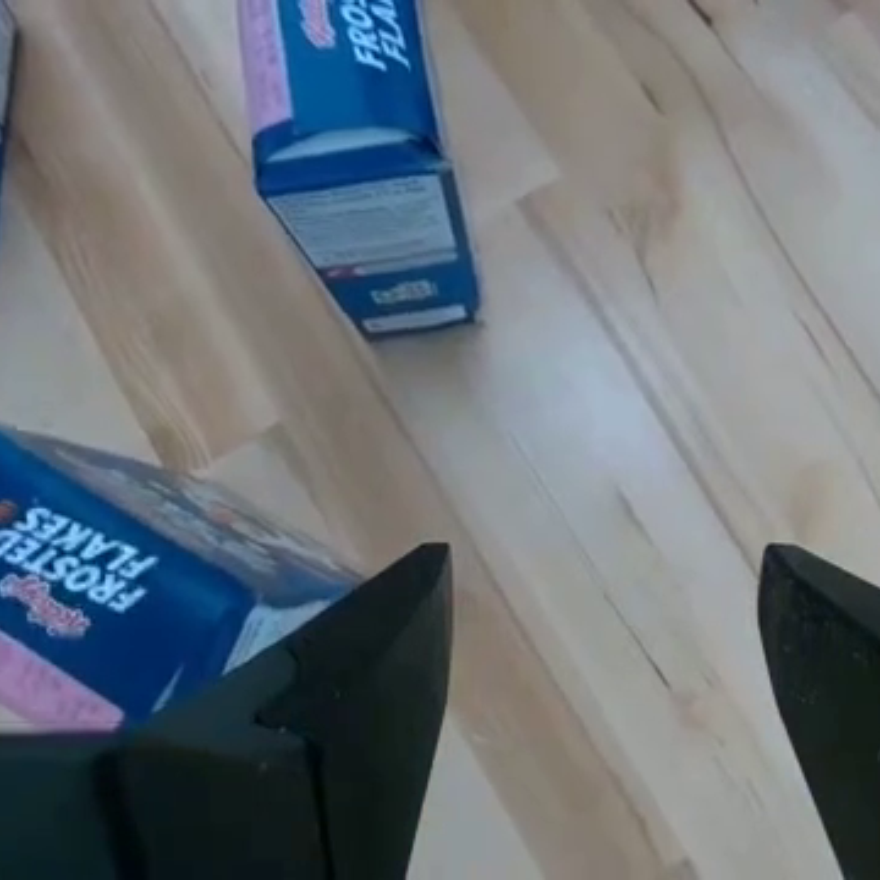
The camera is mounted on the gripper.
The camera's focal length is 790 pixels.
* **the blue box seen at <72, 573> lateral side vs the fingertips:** Left
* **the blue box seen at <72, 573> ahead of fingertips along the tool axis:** 0.031 meters
